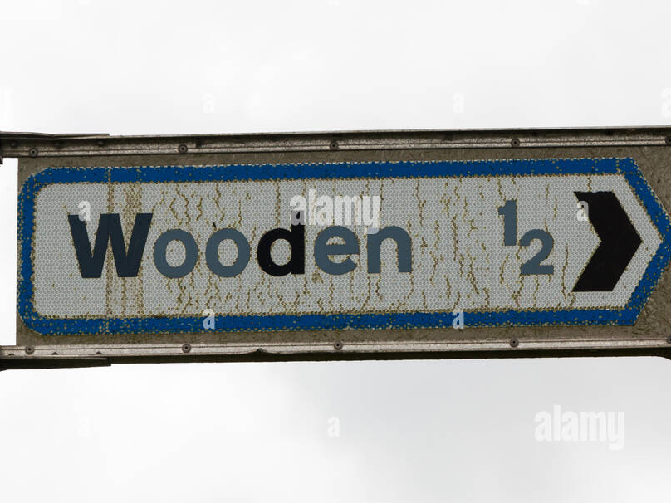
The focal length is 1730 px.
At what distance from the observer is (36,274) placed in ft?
26.7

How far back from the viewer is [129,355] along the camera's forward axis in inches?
316

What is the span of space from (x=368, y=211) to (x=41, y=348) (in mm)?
1650

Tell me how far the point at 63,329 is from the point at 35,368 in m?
0.24

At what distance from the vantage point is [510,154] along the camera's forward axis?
8.11 metres

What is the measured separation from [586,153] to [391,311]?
46.3 inches

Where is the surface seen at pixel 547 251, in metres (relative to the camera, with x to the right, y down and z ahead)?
(0.99, 0.00, 8.06)

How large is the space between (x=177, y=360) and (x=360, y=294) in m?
0.90

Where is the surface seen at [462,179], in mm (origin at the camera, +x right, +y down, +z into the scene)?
(597, -336, 8117)

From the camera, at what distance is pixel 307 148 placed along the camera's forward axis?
8125 millimetres

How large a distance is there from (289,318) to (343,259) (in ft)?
1.22

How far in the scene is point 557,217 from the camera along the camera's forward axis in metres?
8.07

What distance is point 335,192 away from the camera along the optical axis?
8101 millimetres

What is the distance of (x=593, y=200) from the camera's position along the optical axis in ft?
26.5

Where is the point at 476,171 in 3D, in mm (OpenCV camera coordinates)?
(659, -375, 8117)

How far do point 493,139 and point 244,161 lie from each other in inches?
46.3

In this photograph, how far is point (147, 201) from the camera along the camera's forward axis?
26.8 ft

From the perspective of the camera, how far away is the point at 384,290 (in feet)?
26.3
